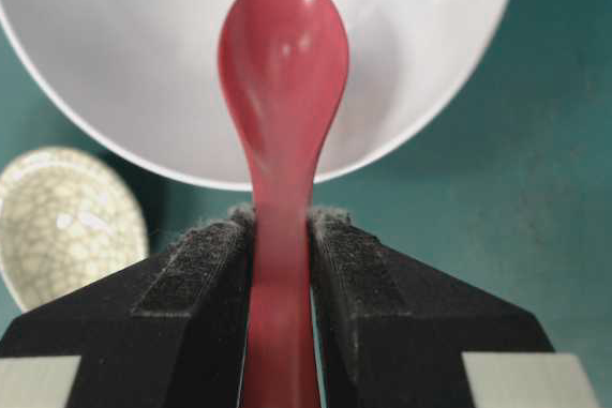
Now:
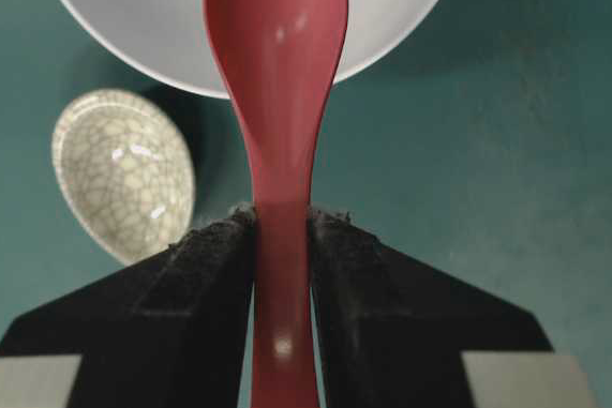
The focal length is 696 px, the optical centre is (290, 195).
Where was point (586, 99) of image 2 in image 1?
[589, 224]
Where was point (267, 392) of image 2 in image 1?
moved
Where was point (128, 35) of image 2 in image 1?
[91, 96]
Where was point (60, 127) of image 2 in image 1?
[2, 184]
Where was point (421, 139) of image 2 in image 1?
[406, 244]
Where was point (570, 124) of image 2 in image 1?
[569, 249]
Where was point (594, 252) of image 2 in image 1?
hidden
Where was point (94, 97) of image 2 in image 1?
[46, 155]
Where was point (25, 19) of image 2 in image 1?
out of view
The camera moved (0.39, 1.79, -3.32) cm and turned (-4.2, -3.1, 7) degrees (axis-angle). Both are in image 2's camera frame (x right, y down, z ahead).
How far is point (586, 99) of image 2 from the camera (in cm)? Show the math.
Match in image 1: (589, 224)
Lens distortion: small
Corrected for the turn = (589, 224) rotated by (4.2, 3.1, -7) degrees = (633, 133)
Shift in x = 633 - 586 = 47 px
Pixels from centre = 633 - 290 = 343 px
Depth = (focal length · move right - pixels from centre · move ahead) / shift = (696 · 0.39 - 343 · (-3.32)) / 47 = (271.44 - (-1138.76)) / 47 = 1410.2 / 47 = 30.0 cm
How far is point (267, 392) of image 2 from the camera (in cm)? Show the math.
Match in image 1: it moved, so can't triangulate
Depth by eye ≈ 15.6 cm
